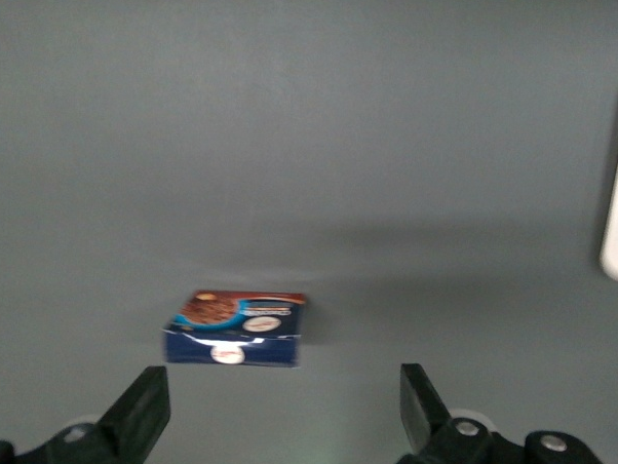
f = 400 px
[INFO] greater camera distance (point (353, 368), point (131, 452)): point (353, 368)
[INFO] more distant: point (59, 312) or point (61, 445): point (59, 312)
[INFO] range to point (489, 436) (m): 0.099
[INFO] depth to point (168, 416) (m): 0.150
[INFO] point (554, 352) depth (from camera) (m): 0.506
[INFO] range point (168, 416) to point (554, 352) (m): 0.521
